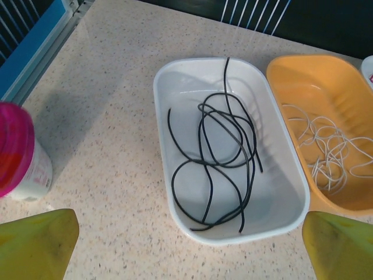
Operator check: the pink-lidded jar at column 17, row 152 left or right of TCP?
Going by the photo, left.
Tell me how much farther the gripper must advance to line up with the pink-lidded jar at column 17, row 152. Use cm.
10.7 cm.
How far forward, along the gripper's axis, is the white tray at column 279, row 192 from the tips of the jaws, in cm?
17.0 cm in the pointing direction.
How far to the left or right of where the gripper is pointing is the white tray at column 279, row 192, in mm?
Roughly 120 mm right for the white tray at column 279, row 192.
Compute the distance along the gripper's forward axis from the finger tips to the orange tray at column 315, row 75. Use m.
The orange tray at column 315, row 75: 0.341 m.
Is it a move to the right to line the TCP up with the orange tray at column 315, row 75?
yes
